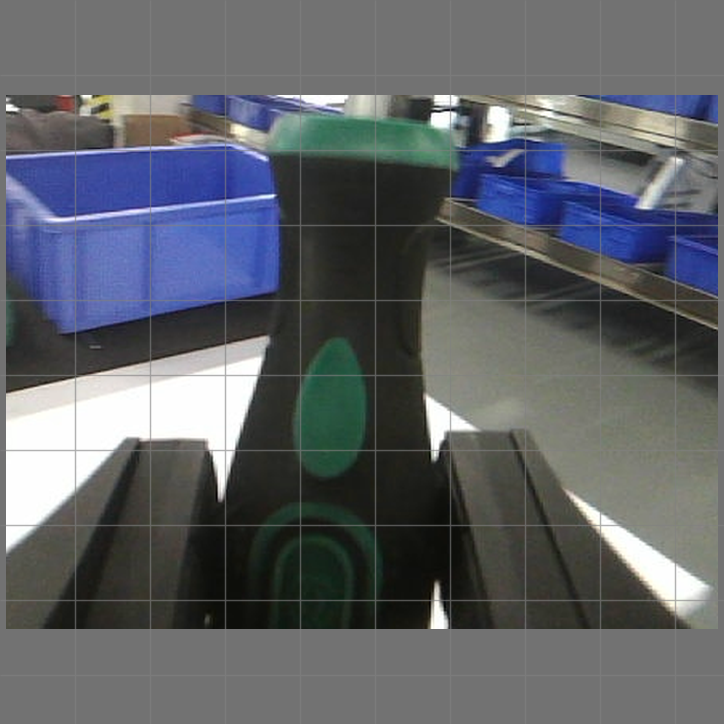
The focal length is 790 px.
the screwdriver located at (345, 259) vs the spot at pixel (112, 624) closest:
The spot at pixel (112, 624)
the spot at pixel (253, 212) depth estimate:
116 centimeters
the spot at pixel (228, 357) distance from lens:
114 centimeters
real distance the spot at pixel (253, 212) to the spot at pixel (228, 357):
22 centimeters
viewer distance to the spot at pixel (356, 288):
10 centimeters
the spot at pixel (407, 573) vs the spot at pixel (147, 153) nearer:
The spot at pixel (407, 573)
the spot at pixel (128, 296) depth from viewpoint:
110 centimeters
